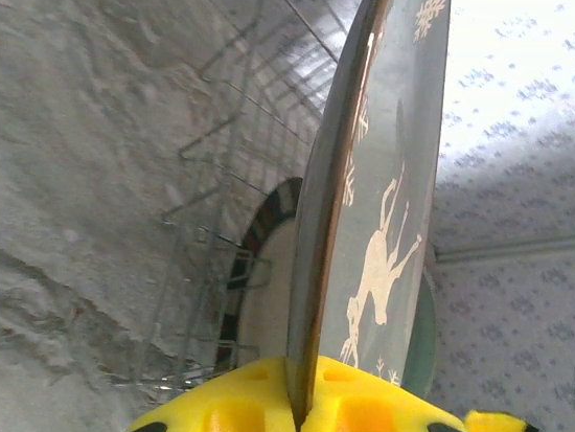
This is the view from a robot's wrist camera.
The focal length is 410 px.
how far is it the surface at (450,342) to the surface at (313,1)
(A) 56.1 inches
(B) 30.1 inches
B

What depth does the camera see the surface at (212,5) at?
(A) 13.3 inches
(B) 5.5 inches
(C) 8.6 inches
(D) 20.7 inches
D

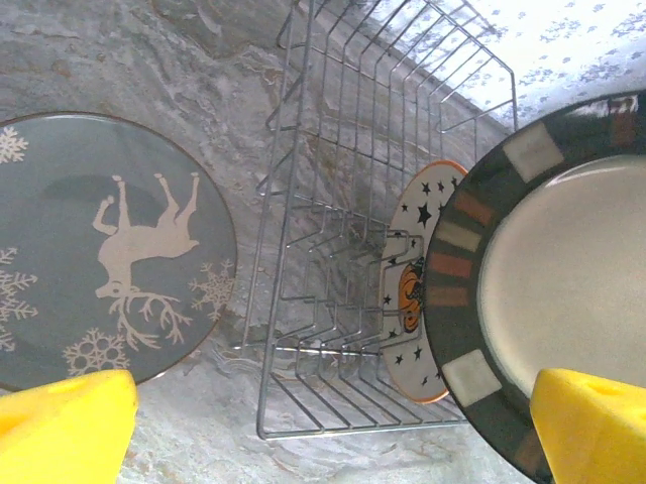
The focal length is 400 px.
how far is it the surface at (529,219) to the surface at (198,378)
(A) 6.5 inches
(B) 11.3 inches
(C) 19.8 inches
B

What depth does the camera see the surface at (198,378) at?
(A) 29.2 inches
(B) 2.8 inches
(C) 6.2 inches
(D) 13.4 inches
D

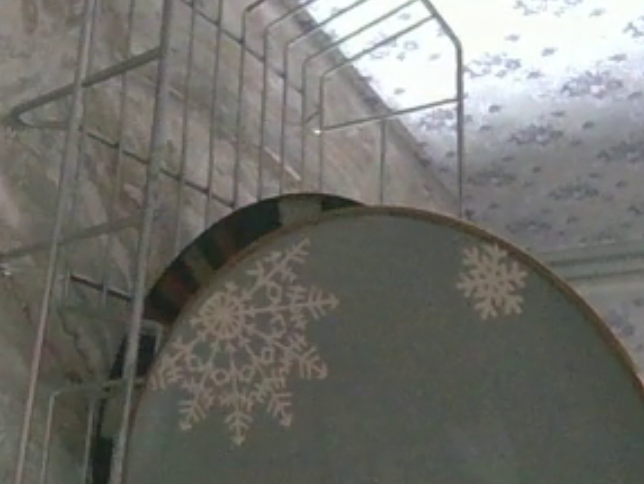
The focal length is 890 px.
how far is it the surface at (255,88) to the surface at (514,361)
(A) 3.6 inches
(B) 7.4 inches
(C) 31.8 inches
(D) 15.4 inches
D

What depth does the camera see the surface at (480,167) at?
(A) 35.7 inches
(B) 76.4 inches
A

